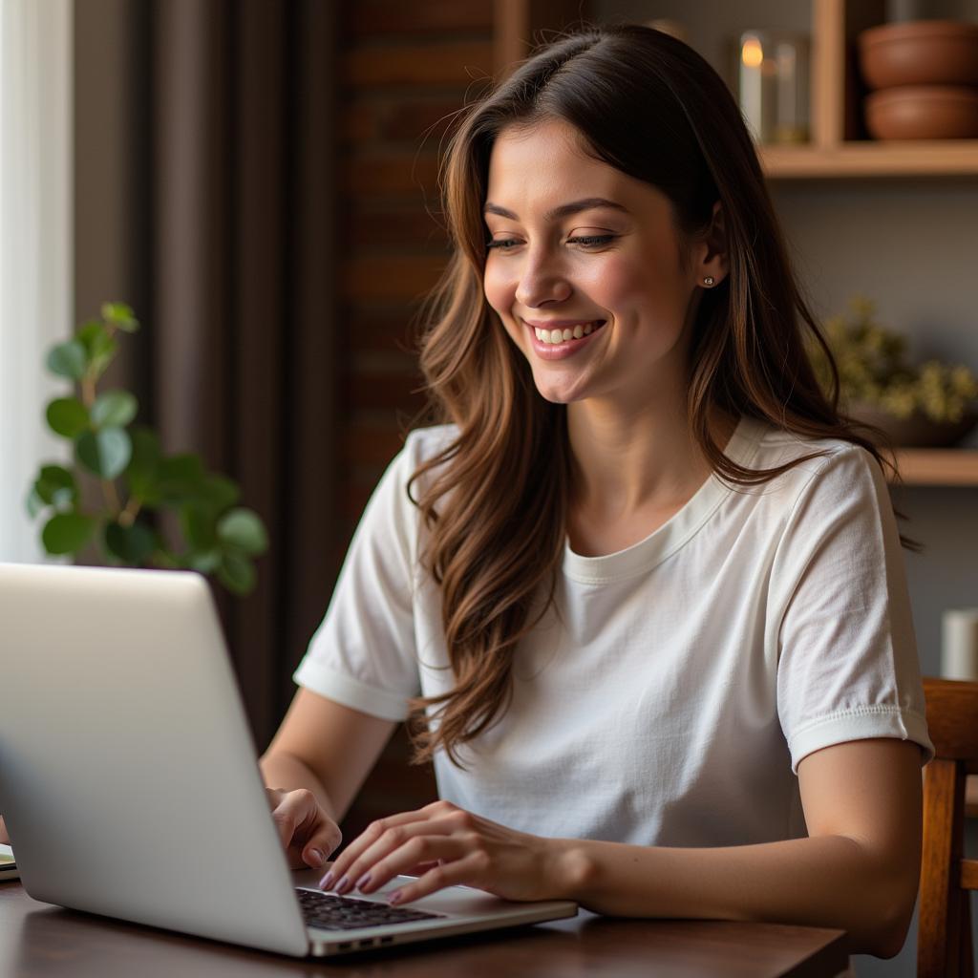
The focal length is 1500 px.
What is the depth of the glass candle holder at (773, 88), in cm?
273.4
